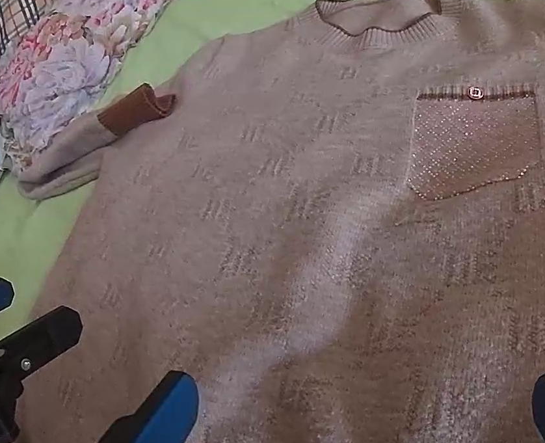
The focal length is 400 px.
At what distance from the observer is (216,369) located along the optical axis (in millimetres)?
187

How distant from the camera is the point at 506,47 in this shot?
24.9cm

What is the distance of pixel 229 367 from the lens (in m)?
0.185

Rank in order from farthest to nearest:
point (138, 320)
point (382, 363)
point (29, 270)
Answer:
point (29, 270) → point (138, 320) → point (382, 363)

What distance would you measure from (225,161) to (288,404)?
0.195m

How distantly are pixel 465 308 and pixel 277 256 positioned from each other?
106mm

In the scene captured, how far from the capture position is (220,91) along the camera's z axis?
0.380m

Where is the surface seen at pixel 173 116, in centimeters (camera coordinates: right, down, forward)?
(-10.5, -10.8, 39.7)

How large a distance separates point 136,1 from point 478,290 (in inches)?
29.66

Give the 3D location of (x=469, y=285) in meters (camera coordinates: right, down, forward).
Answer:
(0.085, 0.027, 0.157)

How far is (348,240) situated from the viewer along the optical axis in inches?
8.19

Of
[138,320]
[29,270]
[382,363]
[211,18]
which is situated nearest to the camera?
[382,363]

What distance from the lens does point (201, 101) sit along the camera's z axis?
386 mm

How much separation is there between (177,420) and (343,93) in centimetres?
26.1

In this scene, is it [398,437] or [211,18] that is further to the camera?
[211,18]

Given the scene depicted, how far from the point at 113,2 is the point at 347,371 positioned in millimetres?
749

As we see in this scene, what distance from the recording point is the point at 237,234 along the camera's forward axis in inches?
9.73

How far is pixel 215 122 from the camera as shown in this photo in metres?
0.349

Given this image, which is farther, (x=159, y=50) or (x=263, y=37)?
(x=159, y=50)

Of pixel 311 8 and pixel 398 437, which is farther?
pixel 311 8

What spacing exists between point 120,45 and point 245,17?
0.291 m

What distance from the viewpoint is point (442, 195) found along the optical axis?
7.94 inches

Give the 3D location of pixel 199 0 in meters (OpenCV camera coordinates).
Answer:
(-0.139, -0.362, 0.587)
